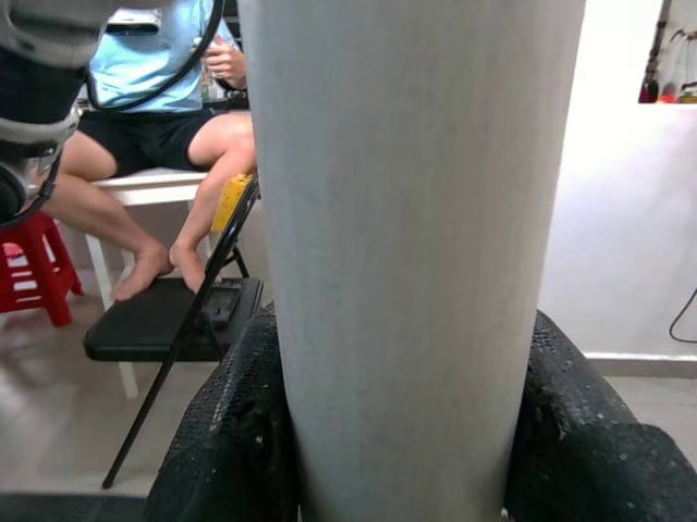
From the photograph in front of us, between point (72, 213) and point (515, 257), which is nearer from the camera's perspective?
point (515, 257)

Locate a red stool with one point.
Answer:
(34,261)

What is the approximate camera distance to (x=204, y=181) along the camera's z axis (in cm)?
100.5

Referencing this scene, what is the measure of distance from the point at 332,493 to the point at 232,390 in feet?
0.067

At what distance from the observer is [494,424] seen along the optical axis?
0.191 ft

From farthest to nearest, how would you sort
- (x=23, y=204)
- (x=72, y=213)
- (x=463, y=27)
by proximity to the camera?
(x=72, y=213), (x=23, y=204), (x=463, y=27)

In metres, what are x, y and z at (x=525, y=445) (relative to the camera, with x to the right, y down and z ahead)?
(0.025, 0.027, 0.063)

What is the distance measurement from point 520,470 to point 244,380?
0.140ft

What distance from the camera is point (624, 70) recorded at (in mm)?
934

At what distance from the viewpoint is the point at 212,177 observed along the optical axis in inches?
39.05

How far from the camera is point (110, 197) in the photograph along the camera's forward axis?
3.362ft

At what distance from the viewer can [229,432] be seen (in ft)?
0.190

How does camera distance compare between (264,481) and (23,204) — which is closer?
(264,481)

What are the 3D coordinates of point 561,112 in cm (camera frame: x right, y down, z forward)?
(2.7, -1.9, 5.6)

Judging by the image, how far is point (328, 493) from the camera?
0.062m

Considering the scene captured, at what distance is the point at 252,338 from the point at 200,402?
1.4 centimetres

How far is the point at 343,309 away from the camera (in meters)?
0.053

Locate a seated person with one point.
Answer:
(163, 120)

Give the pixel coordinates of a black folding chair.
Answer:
(175, 315)
